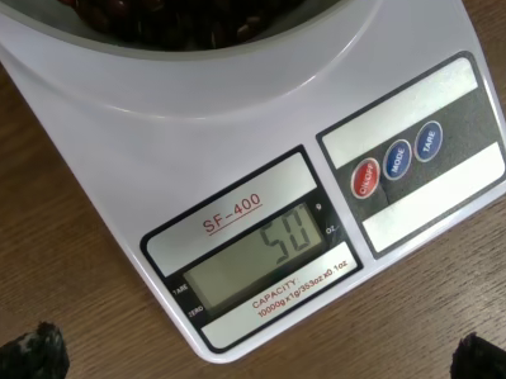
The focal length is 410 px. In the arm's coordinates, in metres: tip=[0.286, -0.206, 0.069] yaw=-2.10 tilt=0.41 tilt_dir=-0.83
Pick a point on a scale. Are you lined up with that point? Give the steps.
Scale: at (279, 157)
Where the gripper would land: (244, 288)
Offset right in the picture ~ 0.011 m
Offset up in the picture ~ 0.048 m
Picture right, in the arm's axes = (cos(yaw), sin(yaw)) = (cos(-2.10), sin(-2.10)) = (-0.505, -0.863)
Picture up, in the arm's axes = (-sin(yaw), cos(yaw)) = (0.863, -0.505)
Move = offset right * picture right + offset up * picture up = 0.011 * (-0.505, -0.863) + 0.048 * (0.863, -0.505) = (0.036, -0.034) m
New position = tip + move = (0.286, -0.206) + (0.036, -0.034) = (0.322, -0.240) m
Length of the move = sqrt(0.036**2 + (-0.034)**2) = 0.050 m
Lined up (within 0.02 m)? 0.050 >= 0.02, so no
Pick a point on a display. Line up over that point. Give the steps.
Display: at (275, 247)
Where the gripper would land: (244, 288)
Offset right in the picture ~ 0.012 m
Offset up in the picture ~ 0.015 m
Picture right, in the arm's axes = (cos(yaw), sin(yaw)) = (cos(-2.10), sin(-2.10)) = (-0.505, -0.863)
Picture up, in the arm's axes = (-sin(yaw), cos(yaw)) = (0.863, -0.505)
Move = offset right * picture right + offset up * picture up = 0.012 * (-0.505, -0.863) + 0.015 * (0.863, -0.505) = (0.007, -0.018) m
New position = tip + move = (0.286, -0.206) + (0.007, -0.018) = (0.293, -0.224) m
Length of the move = sqrt(0.007**2 + (-0.018)**2) = 0.019 m
Lined up to begin with (within 0.02 m)? 0.019 < 0.02, so yes
